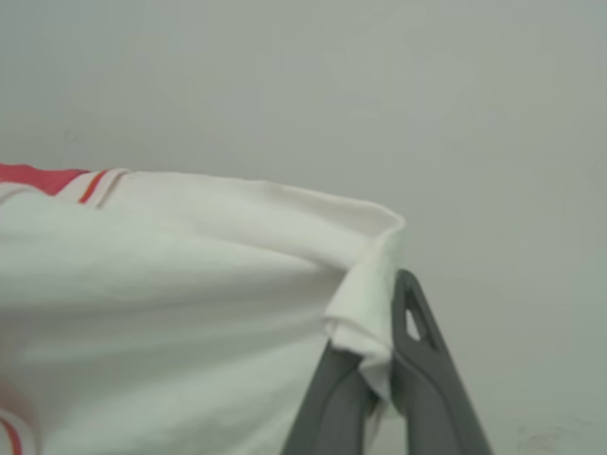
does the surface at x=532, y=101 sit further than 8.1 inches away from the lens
Yes.

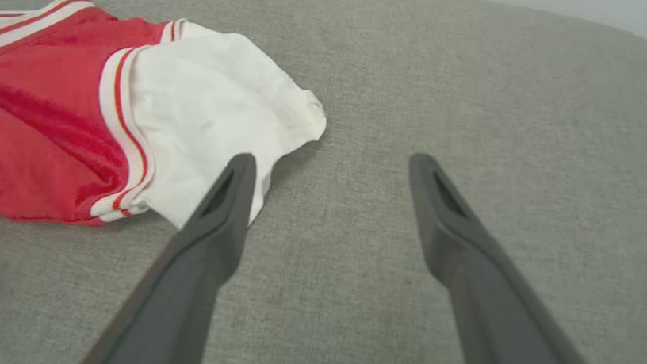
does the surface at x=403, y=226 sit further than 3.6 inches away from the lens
Yes.

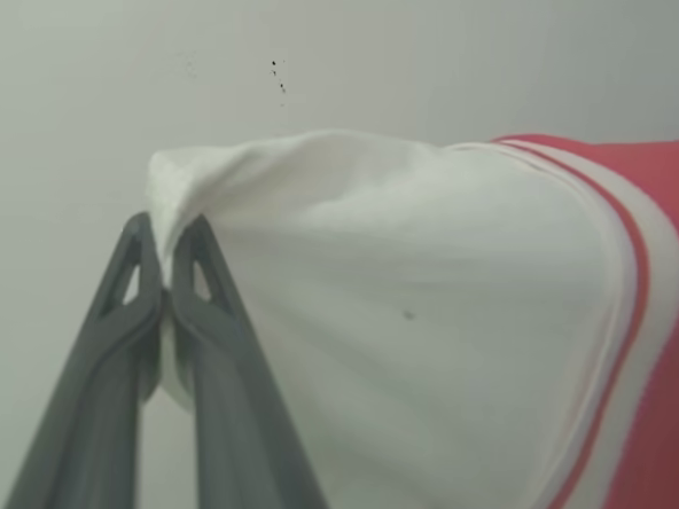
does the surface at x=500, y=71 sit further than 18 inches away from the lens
Yes.

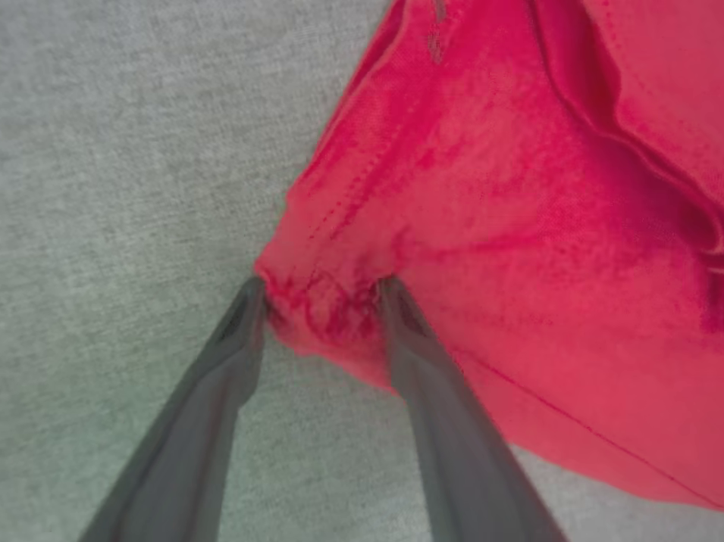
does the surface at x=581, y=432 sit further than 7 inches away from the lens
No.

